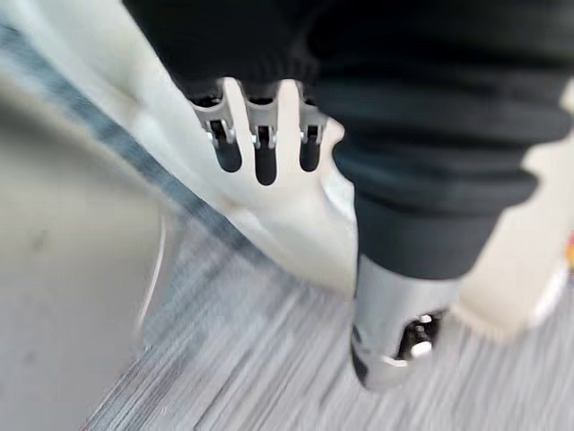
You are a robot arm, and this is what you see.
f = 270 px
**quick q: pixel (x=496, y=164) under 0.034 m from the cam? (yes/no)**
no

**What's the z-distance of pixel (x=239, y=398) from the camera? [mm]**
Close to 606 mm.

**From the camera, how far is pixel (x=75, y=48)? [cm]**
The camera is 26.4 cm from pixel (x=75, y=48).

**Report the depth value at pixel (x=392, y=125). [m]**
I'd estimate 0.054 m.

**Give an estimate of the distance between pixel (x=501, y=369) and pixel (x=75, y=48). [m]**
Somewhere around 1.474 m.

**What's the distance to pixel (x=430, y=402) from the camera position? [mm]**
Around 916 mm.

